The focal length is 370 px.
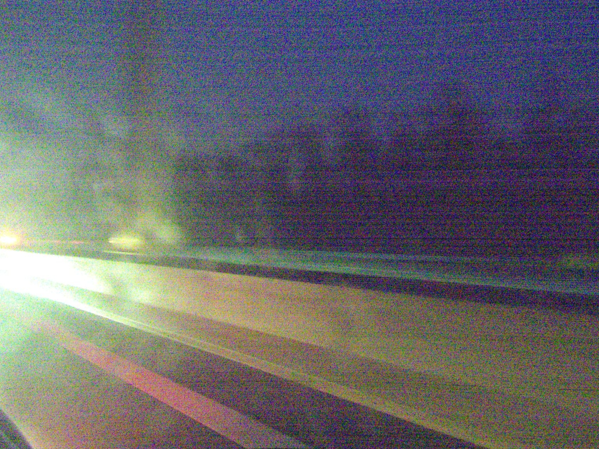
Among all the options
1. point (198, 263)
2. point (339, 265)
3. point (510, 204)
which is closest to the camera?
point (339, 265)

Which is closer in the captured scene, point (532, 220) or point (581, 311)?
point (581, 311)

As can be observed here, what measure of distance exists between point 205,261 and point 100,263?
2196 millimetres

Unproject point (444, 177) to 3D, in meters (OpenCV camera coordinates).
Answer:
(19.28, -6.03, 50.68)

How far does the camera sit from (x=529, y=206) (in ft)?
161

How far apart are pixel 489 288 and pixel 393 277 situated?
51.4 inches

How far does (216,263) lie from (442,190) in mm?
49908

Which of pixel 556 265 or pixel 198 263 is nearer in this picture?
pixel 198 263

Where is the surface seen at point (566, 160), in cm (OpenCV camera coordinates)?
(4237, -988, 6095)

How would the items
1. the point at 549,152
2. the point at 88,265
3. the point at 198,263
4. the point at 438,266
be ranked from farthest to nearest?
the point at 549,152, the point at 438,266, the point at 88,265, the point at 198,263

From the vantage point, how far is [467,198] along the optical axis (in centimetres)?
5076

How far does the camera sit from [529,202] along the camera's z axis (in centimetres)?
4896

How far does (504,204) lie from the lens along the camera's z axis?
66526 mm

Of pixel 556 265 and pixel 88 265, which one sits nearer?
pixel 88 265

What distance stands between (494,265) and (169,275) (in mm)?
42168

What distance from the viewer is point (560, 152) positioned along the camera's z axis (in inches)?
2420

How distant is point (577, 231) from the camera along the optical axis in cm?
4407

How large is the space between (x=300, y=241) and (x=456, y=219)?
23.0 m

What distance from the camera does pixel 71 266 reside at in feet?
25.6

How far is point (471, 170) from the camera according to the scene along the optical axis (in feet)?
158

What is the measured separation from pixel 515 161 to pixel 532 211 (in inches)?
265

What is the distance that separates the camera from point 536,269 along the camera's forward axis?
18.5m

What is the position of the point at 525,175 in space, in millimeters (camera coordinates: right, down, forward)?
(28786, -6030, 48798)
